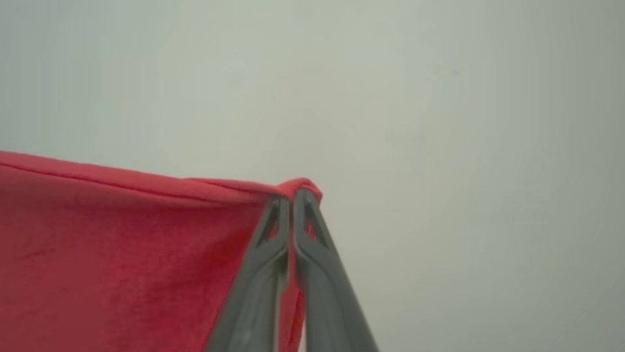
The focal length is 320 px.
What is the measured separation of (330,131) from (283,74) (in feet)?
0.41

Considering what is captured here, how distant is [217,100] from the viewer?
1.802 ft

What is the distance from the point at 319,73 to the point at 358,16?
0.352 feet

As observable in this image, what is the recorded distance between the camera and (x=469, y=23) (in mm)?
487

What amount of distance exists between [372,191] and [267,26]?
33.1 cm

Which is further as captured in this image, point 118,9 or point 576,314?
point 118,9

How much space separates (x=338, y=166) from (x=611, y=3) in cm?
45.9

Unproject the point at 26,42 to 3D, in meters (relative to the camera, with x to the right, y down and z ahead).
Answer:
(-0.575, -0.269, 0.603)

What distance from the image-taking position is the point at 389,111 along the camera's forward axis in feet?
1.67

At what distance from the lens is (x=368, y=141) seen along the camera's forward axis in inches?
20.37

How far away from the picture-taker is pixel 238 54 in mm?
546

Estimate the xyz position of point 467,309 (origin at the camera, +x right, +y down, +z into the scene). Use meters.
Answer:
(0.252, 0.216, 0.498)

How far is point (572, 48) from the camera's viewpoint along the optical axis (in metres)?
0.46

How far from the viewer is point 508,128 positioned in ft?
1.59

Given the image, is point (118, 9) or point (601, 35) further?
point (118, 9)

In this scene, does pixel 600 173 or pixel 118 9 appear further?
pixel 118 9

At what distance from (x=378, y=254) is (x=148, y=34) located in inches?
22.44

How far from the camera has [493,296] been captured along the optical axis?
19.36 inches

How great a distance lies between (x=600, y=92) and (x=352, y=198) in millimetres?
392

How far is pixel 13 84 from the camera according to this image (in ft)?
1.99

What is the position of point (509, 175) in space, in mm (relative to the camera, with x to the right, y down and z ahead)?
(307, -1, 491)
